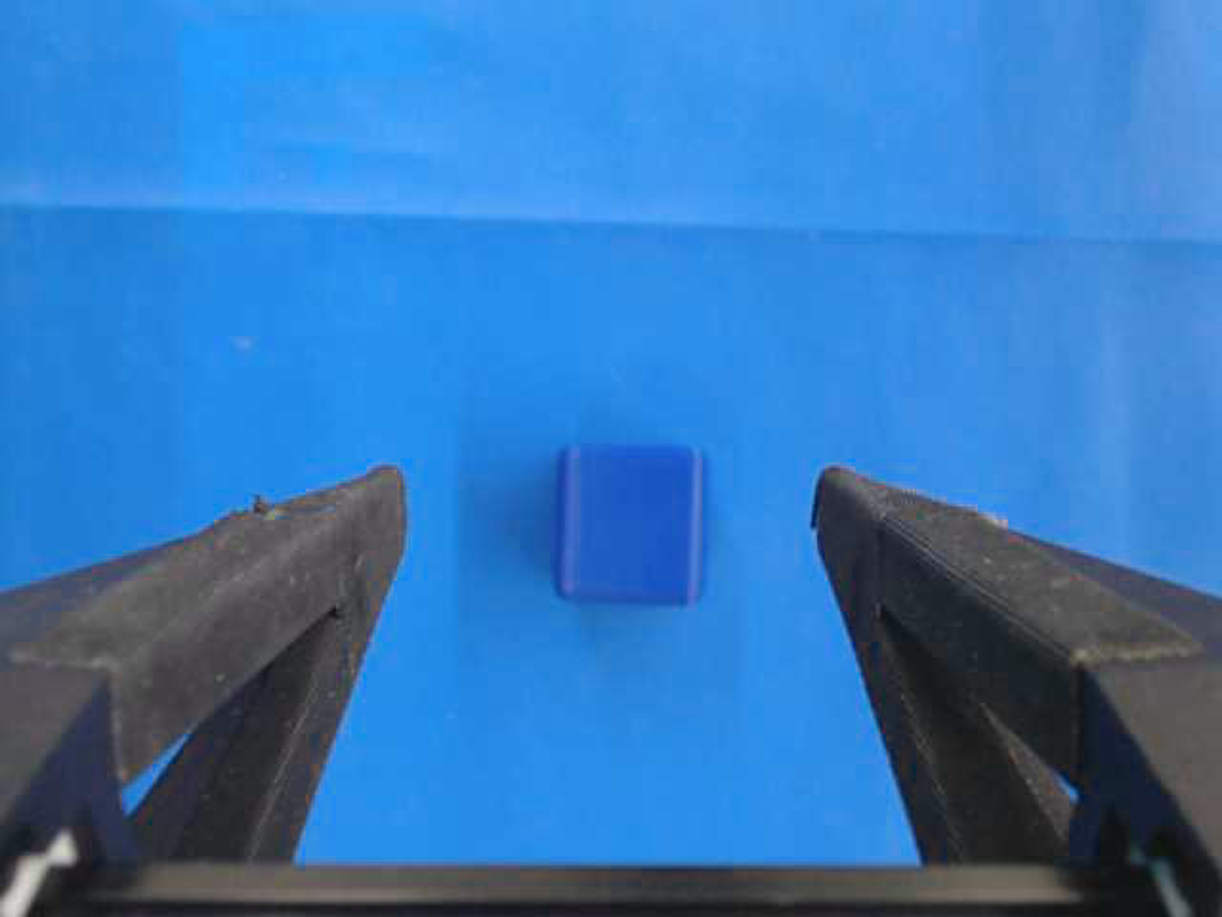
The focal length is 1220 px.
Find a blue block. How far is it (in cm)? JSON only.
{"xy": [631, 526], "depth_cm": 31.2}
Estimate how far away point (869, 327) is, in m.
0.357
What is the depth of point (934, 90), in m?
0.358
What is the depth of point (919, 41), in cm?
35.8
